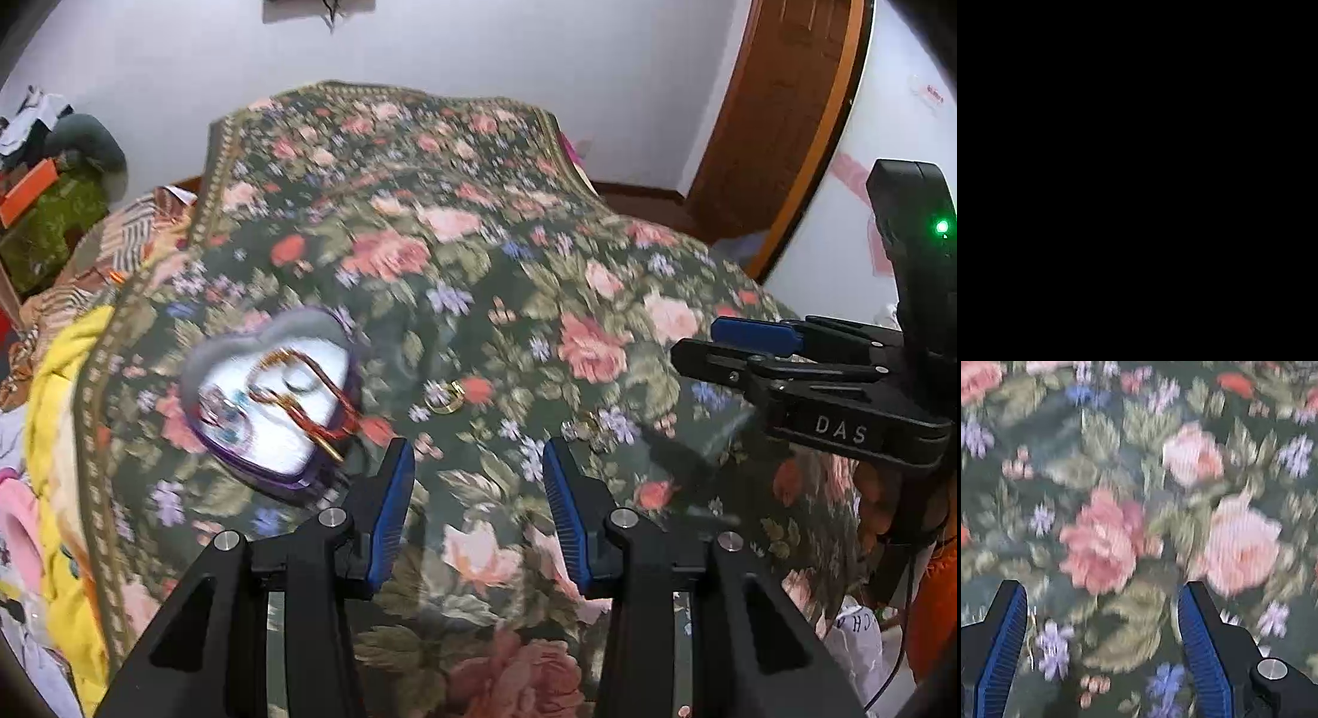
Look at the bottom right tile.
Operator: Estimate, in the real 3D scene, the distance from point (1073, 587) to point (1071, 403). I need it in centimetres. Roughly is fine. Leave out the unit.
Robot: 11
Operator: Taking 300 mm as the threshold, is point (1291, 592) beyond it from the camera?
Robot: no
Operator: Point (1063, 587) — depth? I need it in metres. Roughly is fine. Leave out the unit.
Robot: 0.20
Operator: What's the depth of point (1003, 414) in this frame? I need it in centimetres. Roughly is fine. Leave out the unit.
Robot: 22
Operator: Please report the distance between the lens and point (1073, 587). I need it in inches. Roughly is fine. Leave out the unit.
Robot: 8
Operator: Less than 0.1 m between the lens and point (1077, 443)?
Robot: no
